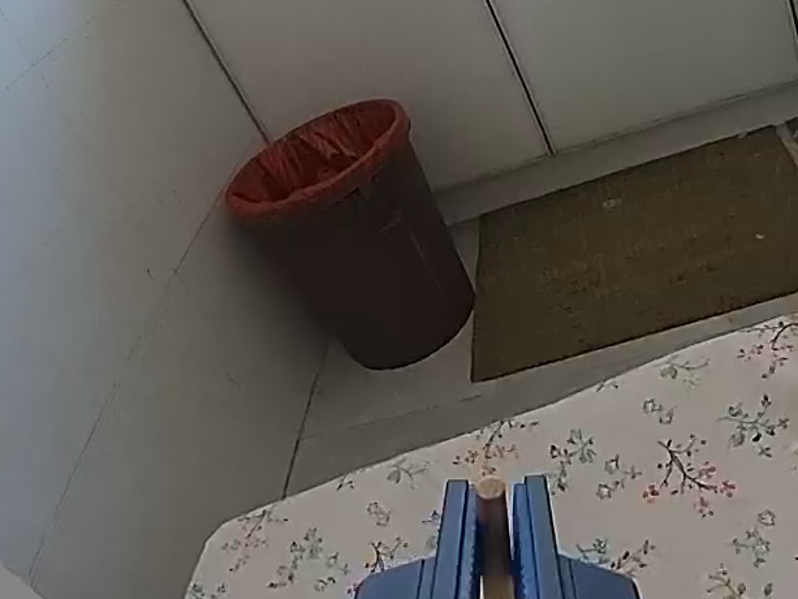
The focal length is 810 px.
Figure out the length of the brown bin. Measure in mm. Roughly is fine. 367
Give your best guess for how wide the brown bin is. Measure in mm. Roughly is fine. 213
